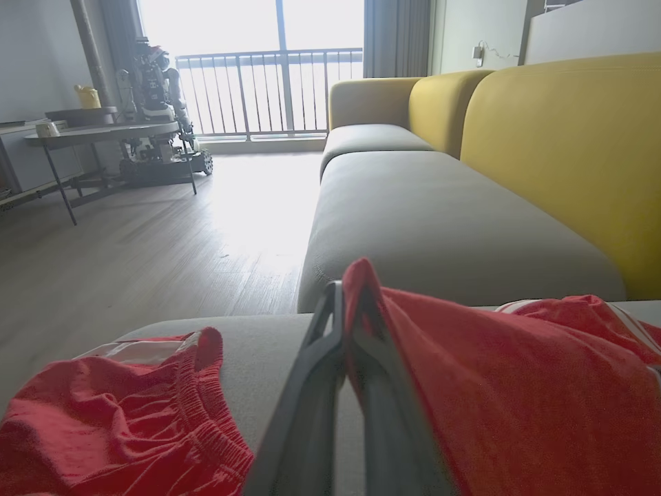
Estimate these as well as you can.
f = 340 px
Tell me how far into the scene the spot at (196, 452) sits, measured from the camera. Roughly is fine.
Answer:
23 cm.
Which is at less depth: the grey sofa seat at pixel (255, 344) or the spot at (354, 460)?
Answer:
The spot at (354, 460).
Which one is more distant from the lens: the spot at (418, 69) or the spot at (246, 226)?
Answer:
The spot at (418, 69).
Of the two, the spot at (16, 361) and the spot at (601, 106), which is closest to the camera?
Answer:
The spot at (601, 106).
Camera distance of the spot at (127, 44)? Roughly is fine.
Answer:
291 cm.
